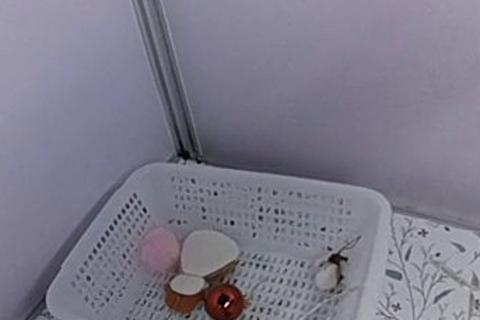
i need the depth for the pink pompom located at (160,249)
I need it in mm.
617 millimeters.

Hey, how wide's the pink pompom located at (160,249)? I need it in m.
0.052 meters.

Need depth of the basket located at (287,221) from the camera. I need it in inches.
23.9 inches.

